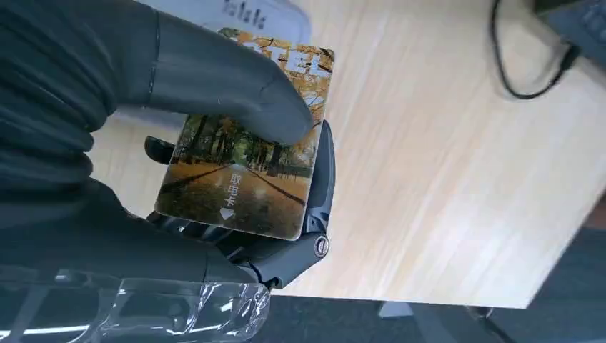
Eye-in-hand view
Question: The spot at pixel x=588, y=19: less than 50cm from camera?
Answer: Yes

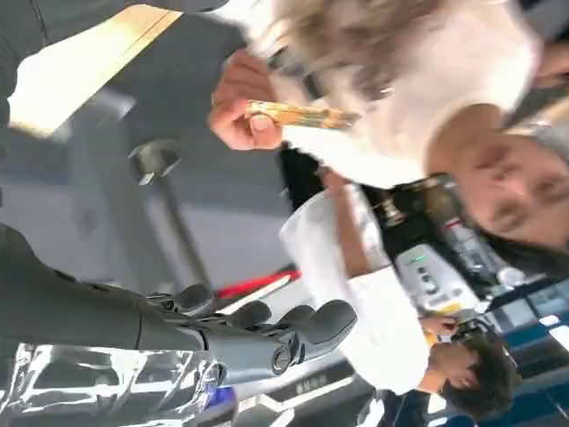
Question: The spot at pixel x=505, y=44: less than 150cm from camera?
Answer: Yes

